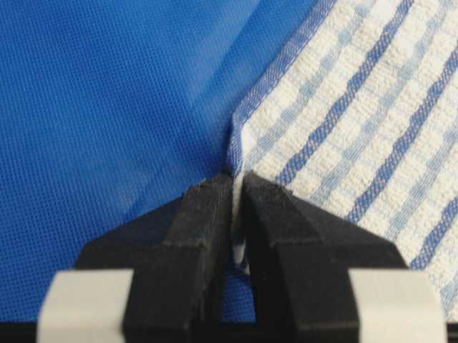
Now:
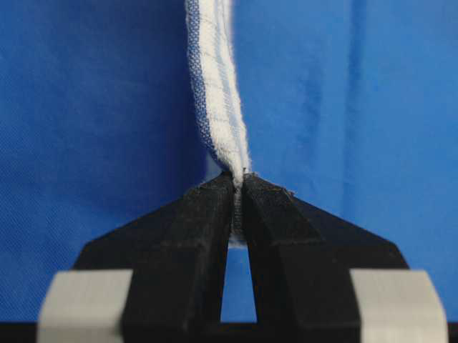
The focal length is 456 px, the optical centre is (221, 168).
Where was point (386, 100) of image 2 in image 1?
out of view
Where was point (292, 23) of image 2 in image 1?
out of view
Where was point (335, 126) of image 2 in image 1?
out of view
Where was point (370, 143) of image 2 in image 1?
out of view
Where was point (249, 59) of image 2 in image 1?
out of view
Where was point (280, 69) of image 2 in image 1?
out of view
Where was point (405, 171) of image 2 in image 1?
out of view
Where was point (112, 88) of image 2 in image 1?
out of view
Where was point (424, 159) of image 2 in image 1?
out of view
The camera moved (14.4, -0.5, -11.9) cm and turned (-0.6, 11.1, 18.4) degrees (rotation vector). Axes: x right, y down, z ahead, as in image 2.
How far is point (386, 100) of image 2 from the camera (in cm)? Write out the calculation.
In image 1: out of view, so can't triangulate
Estimated depth ~ 34.0 cm
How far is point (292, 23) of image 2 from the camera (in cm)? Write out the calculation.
In image 1: out of view, so can't triangulate
Estimated depth ~ 34.1 cm
